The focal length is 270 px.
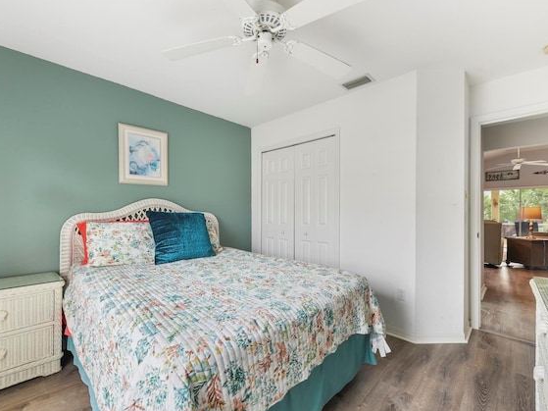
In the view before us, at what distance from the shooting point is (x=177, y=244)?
2406 millimetres

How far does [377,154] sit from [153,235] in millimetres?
2309

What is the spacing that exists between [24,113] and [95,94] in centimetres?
58

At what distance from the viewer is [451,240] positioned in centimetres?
242

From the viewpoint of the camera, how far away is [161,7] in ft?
5.48

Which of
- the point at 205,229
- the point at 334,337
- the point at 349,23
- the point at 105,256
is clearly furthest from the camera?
the point at 205,229

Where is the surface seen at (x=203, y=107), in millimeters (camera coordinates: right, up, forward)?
(-871, 1203, 3254)

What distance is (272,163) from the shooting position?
12.5 ft

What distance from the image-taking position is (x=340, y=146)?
9.83 feet

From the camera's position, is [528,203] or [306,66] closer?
[306,66]

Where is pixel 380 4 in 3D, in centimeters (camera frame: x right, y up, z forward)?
(65, 123, 164)

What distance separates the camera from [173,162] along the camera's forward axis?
10.2ft

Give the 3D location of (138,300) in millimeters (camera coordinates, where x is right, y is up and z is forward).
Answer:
(-708, -497, 1378)

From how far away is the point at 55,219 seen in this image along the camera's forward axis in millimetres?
2290

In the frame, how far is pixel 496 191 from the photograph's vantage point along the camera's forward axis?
23.6 ft

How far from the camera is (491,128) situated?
3745 mm

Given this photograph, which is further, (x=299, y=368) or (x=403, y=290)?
(x=403, y=290)

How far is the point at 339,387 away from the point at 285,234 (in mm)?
2136

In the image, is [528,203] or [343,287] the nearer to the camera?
[343,287]

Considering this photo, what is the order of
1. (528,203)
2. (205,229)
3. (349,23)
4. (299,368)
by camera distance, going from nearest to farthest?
(299,368), (349,23), (205,229), (528,203)

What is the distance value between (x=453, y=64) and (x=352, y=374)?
2608 millimetres

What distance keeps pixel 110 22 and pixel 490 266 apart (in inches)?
277

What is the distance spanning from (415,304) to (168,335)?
2248 mm
